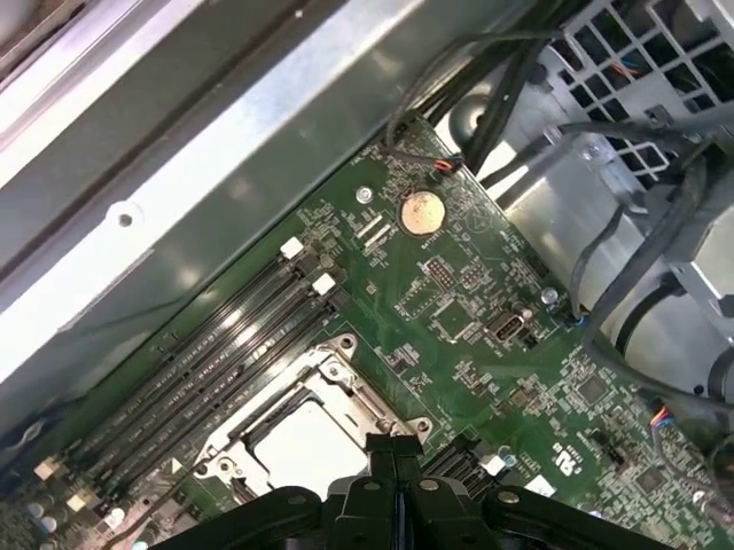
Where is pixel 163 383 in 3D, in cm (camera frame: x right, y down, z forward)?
(-9.7, 4.9, 21.6)

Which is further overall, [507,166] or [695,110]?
[507,166]

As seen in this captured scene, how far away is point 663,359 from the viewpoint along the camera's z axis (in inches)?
9.51

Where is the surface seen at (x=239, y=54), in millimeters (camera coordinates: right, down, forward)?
(-17, -31, 61)

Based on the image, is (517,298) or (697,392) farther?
(697,392)

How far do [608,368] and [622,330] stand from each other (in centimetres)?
2.4

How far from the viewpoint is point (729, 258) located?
0.452 ft

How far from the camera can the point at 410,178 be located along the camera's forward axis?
0.21m

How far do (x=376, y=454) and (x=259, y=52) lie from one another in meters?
0.12

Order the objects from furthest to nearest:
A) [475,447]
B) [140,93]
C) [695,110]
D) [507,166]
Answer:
[507,166] > [475,447] > [695,110] > [140,93]

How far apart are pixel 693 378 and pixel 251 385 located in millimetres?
234

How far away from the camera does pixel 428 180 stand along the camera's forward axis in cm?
21.4

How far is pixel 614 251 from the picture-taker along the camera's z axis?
23.6 cm

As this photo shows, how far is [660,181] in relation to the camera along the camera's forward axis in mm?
173

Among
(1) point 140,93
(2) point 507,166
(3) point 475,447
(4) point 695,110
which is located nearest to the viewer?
(1) point 140,93

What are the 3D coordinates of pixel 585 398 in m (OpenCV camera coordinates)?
(0.110, 0.059, 0.228)

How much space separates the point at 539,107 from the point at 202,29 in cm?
21.0

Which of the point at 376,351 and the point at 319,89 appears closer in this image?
the point at 319,89

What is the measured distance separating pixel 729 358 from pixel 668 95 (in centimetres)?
13.3

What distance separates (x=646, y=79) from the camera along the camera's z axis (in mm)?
175

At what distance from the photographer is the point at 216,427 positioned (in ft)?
0.72

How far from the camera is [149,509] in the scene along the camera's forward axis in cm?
22.1
